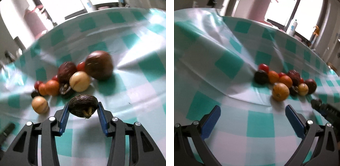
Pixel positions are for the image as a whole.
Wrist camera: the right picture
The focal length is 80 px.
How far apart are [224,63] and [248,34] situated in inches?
7.32

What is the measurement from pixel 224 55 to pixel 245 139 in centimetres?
16.0

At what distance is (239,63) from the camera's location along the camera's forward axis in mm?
174

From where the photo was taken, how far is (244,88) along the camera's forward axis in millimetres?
195

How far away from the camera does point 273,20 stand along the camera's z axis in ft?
2.548

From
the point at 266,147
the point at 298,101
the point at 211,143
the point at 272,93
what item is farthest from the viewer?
the point at 298,101

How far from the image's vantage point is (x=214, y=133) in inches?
3.80

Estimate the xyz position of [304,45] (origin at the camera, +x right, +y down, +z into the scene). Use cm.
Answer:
(24.8, -19.3, 31.9)

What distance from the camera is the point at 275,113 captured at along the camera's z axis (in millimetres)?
170

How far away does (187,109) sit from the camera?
8.8 cm

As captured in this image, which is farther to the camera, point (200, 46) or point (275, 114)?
point (275, 114)

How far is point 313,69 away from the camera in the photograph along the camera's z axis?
34.4cm

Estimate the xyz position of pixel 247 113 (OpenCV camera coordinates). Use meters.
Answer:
(-0.018, 0.062, 0.148)

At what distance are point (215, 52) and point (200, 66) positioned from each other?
0.120ft

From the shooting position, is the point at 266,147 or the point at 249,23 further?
the point at 249,23

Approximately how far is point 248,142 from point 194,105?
0.113 meters

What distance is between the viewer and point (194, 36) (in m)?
0.078

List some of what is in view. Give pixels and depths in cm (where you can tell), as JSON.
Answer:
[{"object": "green-and-white checked tablecloth", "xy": [260, 122], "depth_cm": 14.3}, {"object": "white bottle", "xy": [292, 27], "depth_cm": 71.4}, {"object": "pink cylinder", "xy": [261, 8]}]
